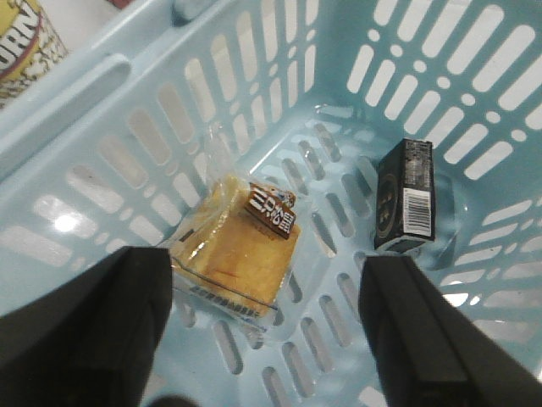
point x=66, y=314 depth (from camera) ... 0.08 m
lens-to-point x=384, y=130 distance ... 0.35 m
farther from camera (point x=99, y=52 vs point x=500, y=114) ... Point x=500, y=114
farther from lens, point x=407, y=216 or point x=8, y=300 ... Point x=407, y=216
